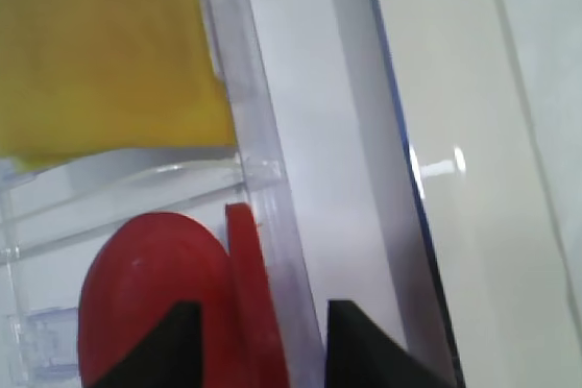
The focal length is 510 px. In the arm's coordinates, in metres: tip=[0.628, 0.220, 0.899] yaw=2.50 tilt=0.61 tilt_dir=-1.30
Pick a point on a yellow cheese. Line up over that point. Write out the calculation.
Yellow cheese: pixel (93, 70)
Spot straight below the gripper: (364, 291)
Gap right in the picture ~ -0.072 m
Gap up in the picture ~ 0.076 m
Picture right, in the arm's axes = (cos(yaw), sin(yaw)) = (cos(2.50), sin(2.50)) = (-0.801, 0.598)
Picture up, in the arm's axes = (-sin(yaw), cos(yaw)) = (-0.598, -0.801)
Move = gap right * picture right + gap up * picture up = -0.072 * (-0.801, 0.598) + 0.076 * (-0.598, -0.801) = (0.012, -0.104) m
Goal = tip + move = (0.628, 0.220) + (0.012, -0.104) = (0.640, 0.116) m
Distance to move = sqrt(0.012**2 + (-0.104)**2) = 0.105 m
Already lined up (within 0.02 m)? 0.105 >= 0.02, so no
